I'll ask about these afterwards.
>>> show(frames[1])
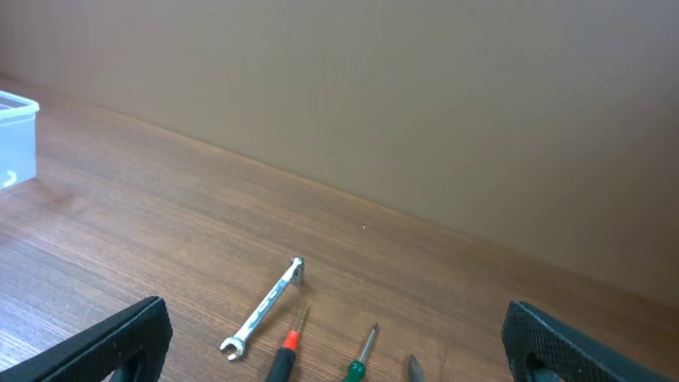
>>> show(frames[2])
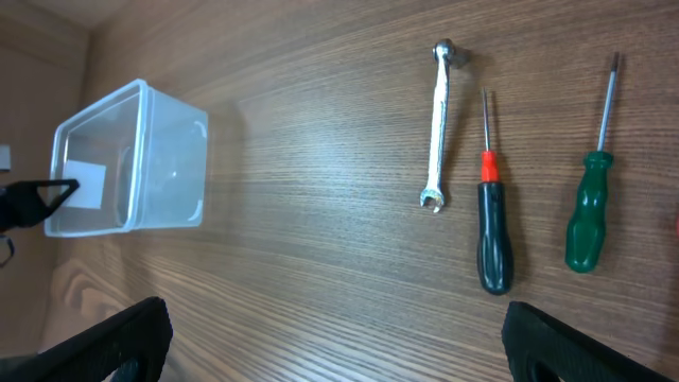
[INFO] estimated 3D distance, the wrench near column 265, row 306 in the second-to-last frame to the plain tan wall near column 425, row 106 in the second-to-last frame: 40.6 centimetres
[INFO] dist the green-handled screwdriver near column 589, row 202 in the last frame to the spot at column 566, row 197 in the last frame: 2.0 centimetres
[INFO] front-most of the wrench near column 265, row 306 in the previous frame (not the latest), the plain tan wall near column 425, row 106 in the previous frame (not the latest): The wrench
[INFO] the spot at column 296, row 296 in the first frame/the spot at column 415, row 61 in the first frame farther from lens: The spot at column 415, row 61 in the first frame
